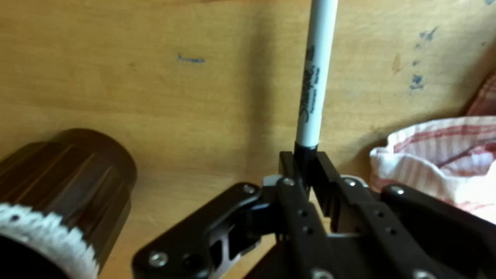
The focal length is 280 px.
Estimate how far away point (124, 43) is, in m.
0.151
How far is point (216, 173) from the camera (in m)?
0.191
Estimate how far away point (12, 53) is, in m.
0.153
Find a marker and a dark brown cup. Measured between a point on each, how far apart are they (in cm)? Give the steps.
Marker: pixel (316, 78), depth ≈ 13.8 cm
Dark brown cup: pixel (81, 174), depth ≈ 13.5 cm
Gap in the image plane ≈ 12.2 cm
Depth gap = 13.8 - 13.5 = 0.3 cm
Straight-line distance = sqrt(gap in the image plane^2 + depth gap^2) = sqrt(12.2^2 + 0.3^2) = 12.2 cm
